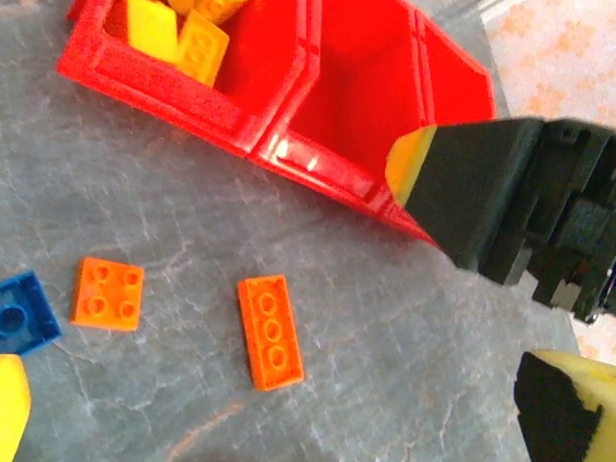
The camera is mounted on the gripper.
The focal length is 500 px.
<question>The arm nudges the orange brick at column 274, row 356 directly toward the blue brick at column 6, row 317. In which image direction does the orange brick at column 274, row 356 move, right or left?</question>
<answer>left</answer>
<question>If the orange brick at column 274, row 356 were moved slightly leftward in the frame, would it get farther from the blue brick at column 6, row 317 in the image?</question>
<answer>no</answer>
